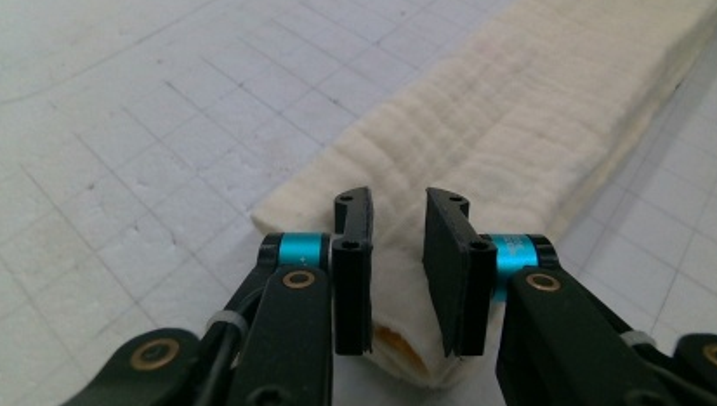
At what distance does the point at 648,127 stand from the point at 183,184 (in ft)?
0.604

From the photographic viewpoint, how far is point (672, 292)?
4.64 inches

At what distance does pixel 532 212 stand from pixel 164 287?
0.109 meters

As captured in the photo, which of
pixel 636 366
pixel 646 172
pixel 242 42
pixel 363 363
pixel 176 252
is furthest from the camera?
pixel 242 42

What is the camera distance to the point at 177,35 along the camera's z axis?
0.567 feet

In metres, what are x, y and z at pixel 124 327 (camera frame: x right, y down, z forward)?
(-0.067, 0.035, 0.107)

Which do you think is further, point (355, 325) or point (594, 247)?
point (594, 247)

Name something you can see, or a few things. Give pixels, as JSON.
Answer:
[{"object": "cloth", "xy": [513, 117]}]

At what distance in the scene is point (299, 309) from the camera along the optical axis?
0.201 ft

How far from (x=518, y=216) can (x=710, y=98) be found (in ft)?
0.445

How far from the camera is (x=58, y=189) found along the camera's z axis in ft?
0.425

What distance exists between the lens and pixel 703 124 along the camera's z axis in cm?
15.6

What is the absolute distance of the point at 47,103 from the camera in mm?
150

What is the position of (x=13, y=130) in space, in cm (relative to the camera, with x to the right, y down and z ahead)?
(-13.0, -2.7, 14.2)

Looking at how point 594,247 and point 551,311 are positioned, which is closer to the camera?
point 551,311

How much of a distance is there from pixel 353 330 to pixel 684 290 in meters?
0.114

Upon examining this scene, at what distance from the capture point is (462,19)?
18.6 centimetres

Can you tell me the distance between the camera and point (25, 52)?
16.4cm
